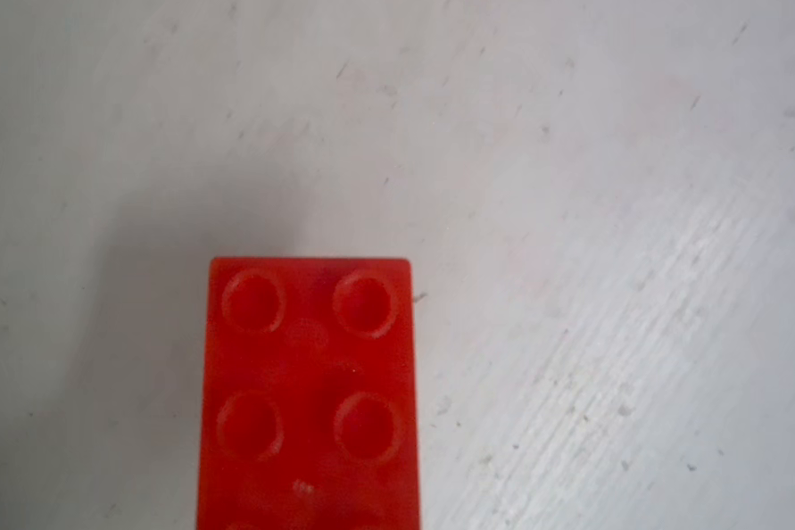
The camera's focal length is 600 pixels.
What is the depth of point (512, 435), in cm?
15.0
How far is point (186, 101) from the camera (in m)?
0.154
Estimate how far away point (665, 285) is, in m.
0.147
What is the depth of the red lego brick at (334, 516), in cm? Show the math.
True span ≈ 3.0 cm
Edges: (198, 515), (419, 517)
Span in the image = sqrt((419 - 198)^2 + (517 - 515)^2) = 221 px
Distance = focal length * true span / span in the image = 600 * 3.0 / 221 = 8.1 cm
